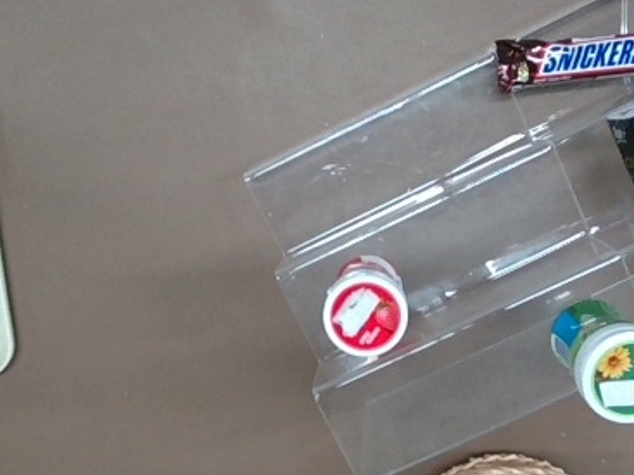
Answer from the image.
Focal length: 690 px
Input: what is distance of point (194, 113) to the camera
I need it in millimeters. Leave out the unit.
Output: 569
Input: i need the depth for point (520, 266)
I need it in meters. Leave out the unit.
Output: 0.557
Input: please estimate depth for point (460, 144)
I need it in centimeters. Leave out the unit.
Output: 54.8
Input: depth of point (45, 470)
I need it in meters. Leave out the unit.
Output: 0.638
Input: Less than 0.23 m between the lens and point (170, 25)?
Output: No.
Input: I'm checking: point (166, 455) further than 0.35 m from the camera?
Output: Yes.
